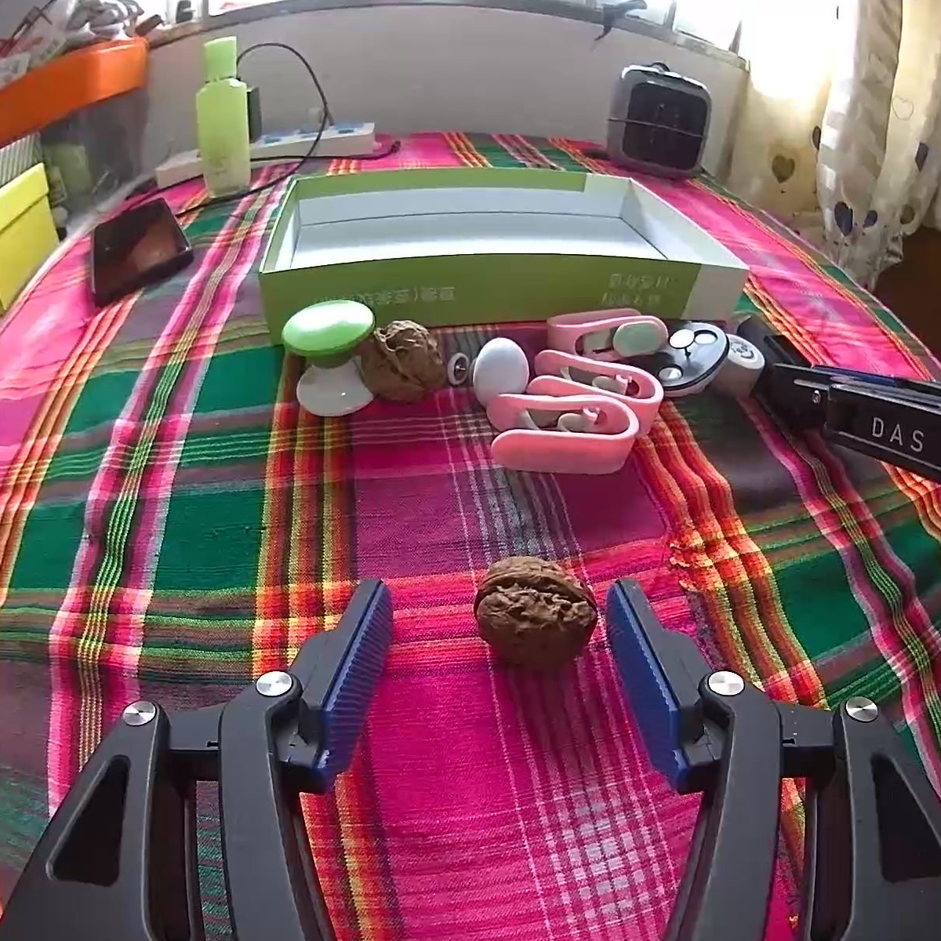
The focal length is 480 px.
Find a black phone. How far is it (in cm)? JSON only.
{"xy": [139, 246], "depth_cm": 24.1}
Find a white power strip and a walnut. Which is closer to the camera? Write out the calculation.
White power strip: at (343, 140), depth ≈ 40.1 cm
Walnut: at (535, 614), depth ≈ 10.2 cm
Comparison: 10.2 < 40.1
Closer to the camera: walnut
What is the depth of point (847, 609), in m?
0.132
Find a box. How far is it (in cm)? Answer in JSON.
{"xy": [448, 260], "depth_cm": 18.0}
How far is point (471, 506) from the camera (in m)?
0.148
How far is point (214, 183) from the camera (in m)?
0.320
